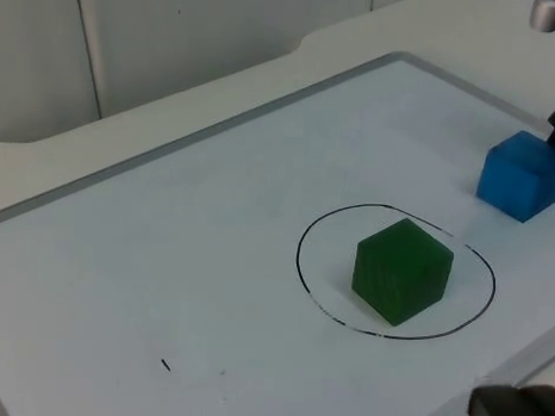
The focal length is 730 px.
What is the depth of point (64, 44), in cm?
72.7
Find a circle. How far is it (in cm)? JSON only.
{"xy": [325, 267], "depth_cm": 57.6}
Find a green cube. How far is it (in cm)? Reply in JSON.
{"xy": [401, 269], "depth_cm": 49.9}
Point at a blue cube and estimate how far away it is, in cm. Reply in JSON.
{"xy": [524, 174], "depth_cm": 58.6}
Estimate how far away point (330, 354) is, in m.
0.510
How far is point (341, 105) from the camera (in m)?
0.764
